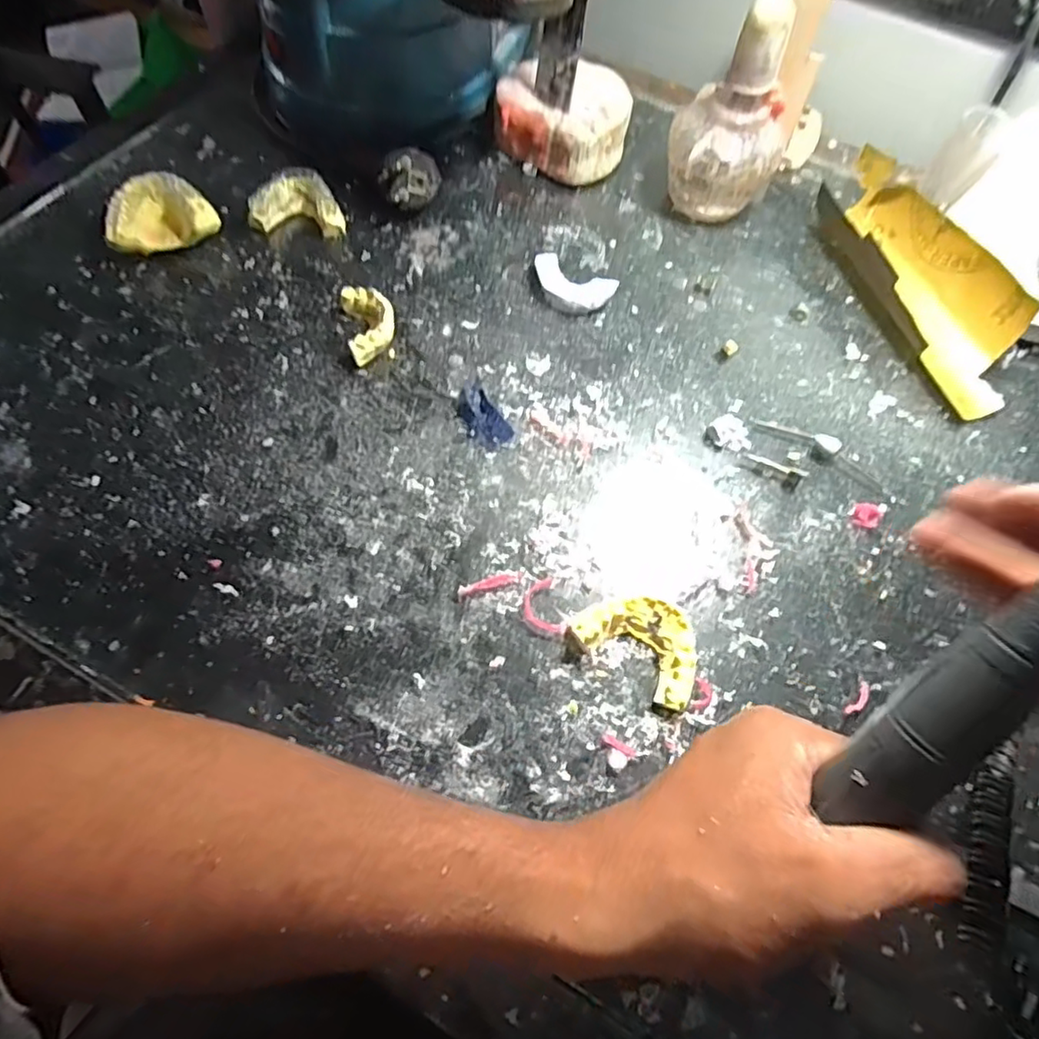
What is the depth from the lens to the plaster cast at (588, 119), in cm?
45.3
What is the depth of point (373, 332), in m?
0.360
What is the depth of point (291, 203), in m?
0.401
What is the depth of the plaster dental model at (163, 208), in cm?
39.7
